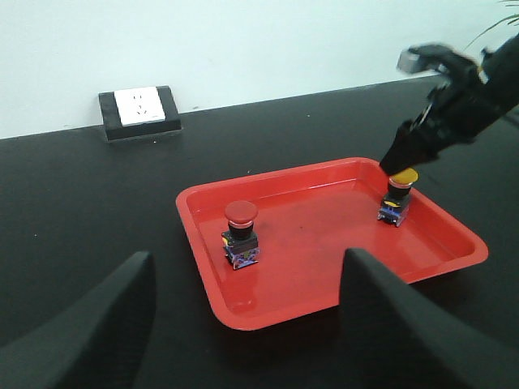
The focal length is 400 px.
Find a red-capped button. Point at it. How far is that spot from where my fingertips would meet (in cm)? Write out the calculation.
Where the fingertips would meet: pixel (253, 277), depth ~ 12.0 cm
Red-capped button: pixel (240, 212), depth ~ 45.2 cm
Ahead = object depth - fingertip depth = 45.2 - 12.0 = 33.2 cm
Right of the fingertips ~ -1.4 cm
Down from the fingertips ~ 1.0 cm
Distance = sqrt(ahead**2 + right**2 + down**2) = sqrt(33.2**2 + (-1.4)**2 + 1.0**2) = 33.2 cm
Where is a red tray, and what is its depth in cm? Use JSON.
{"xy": [318, 208], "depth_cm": 59.3}
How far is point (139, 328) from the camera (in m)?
0.103
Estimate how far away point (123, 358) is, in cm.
9.1
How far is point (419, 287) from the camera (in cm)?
46.2
